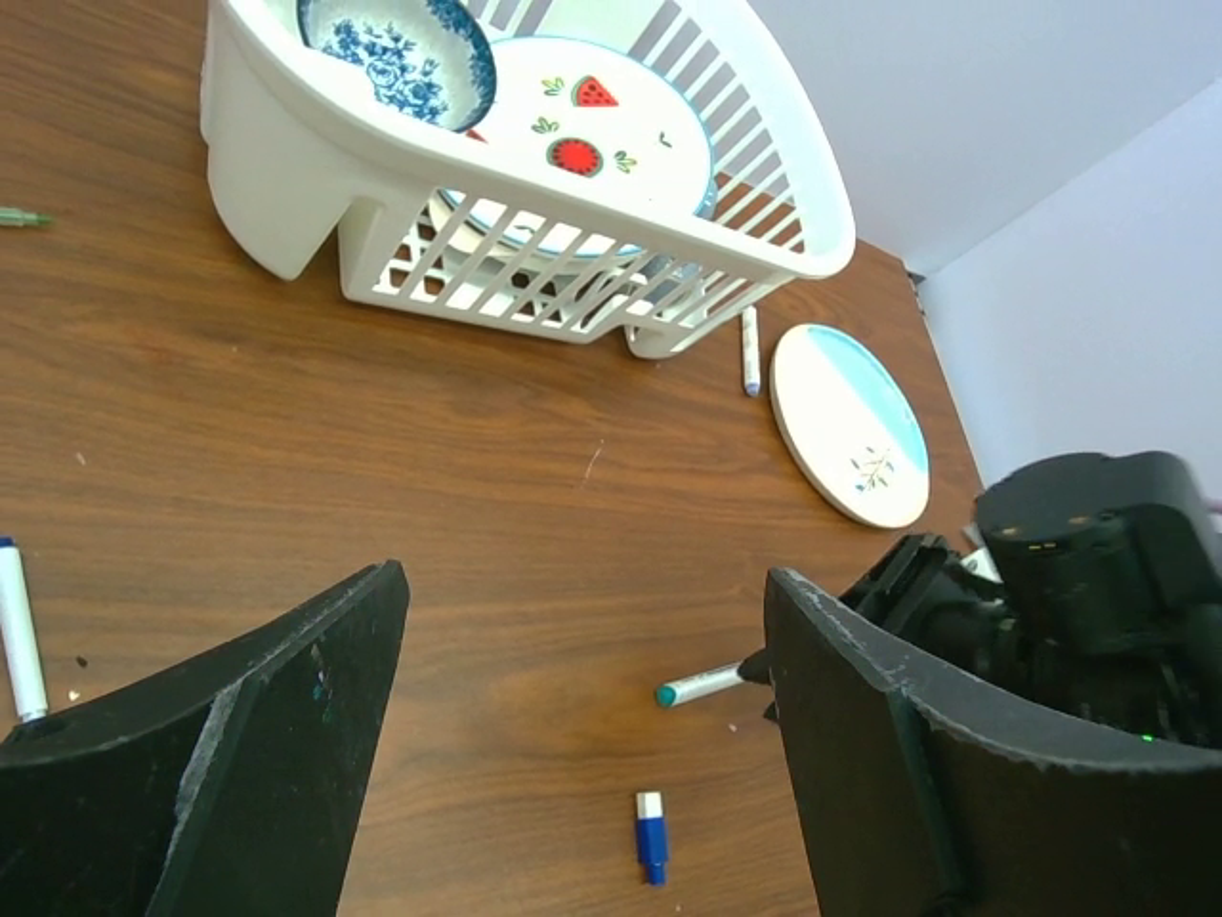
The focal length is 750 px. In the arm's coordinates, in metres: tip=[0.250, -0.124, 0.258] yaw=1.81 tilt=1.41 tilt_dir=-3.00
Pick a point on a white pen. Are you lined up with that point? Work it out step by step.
White pen: at (14, 600)
Spot straight below the gripper: (292, 761)
Offset right in the picture ≈ -0.118 m
Offset up in the picture ≈ 0.047 m
Picture right, in the arm's axes = (cos(yaw), sin(yaw)) = (cos(1.81), sin(1.81)) = (-0.237, 0.972)
Picture up, in the arm's axes = (-sin(yaw), cos(yaw)) = (-0.972, -0.237)
Move = offset right × picture right + offset up × picture up = -0.118 × (-0.237, 0.972) + 0.047 × (-0.972, -0.237) = (-0.018, -0.126) m
New position = tip + move = (0.250, -0.124) + (-0.018, -0.126) = (0.232, -0.250) m
Distance to move = √((-0.018)² + (-0.126)²) = 0.127 m
Lined up (within 0.02 m)? 0.127 ≥ 0.02, so no
